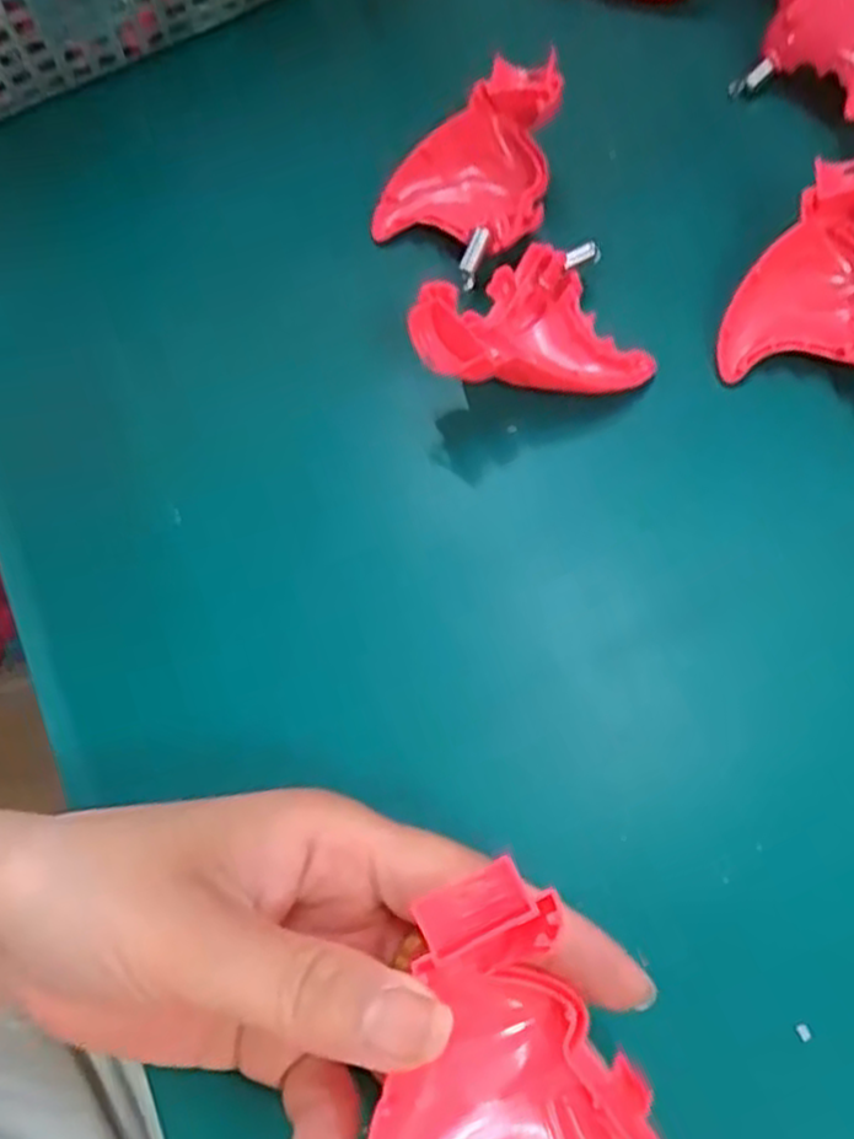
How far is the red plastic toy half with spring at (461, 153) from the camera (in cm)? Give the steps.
Endpoints: (496, 57), (496, 256)
Physical size ~ 6.8 cm
Size in pixels = 256 - 57 = 199 px
Focal length ~ 900 px
Distance from the camera = focal length * physical size / size in pixels = 900 * 6.8 / 199 = 30.8 cm
